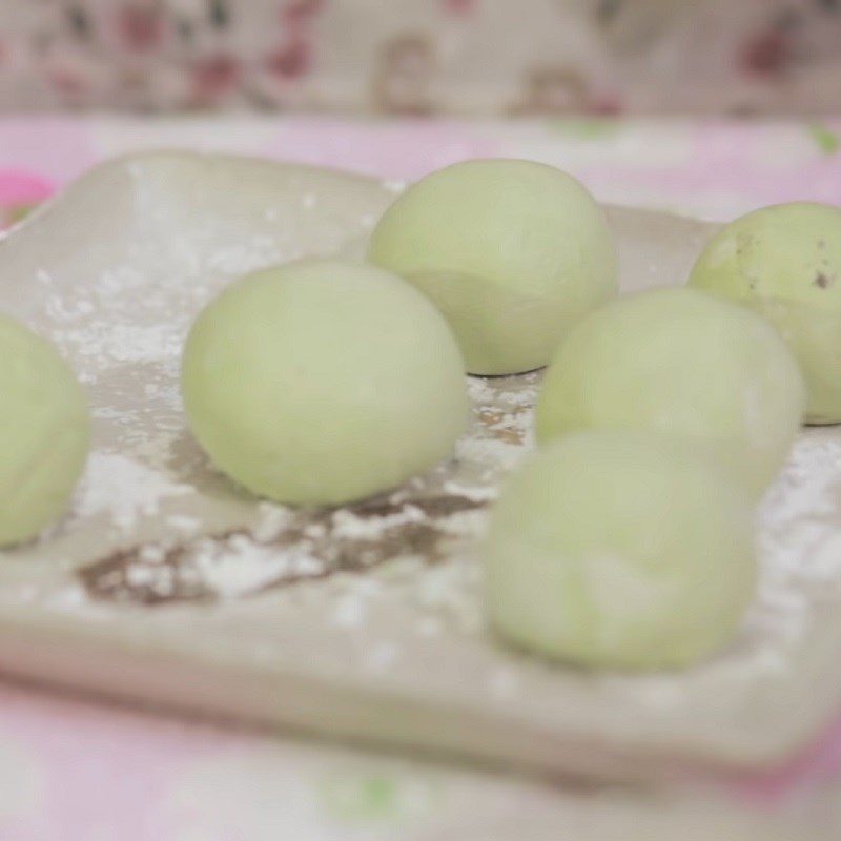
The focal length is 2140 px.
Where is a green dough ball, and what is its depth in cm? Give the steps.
Pixel: (323, 382)
Edge pixels: (184, 373), (464, 390)
Size in the image = √((464 - 184)² + (390 - 373)²) = 281 px
True size ≈ 4.4 cm
Distance = focal length × true size / size in the image = 2140 × 4.4 / 281 = 33.5 cm
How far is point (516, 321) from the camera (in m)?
0.380
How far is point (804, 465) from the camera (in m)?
0.356
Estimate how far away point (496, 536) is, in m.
0.301
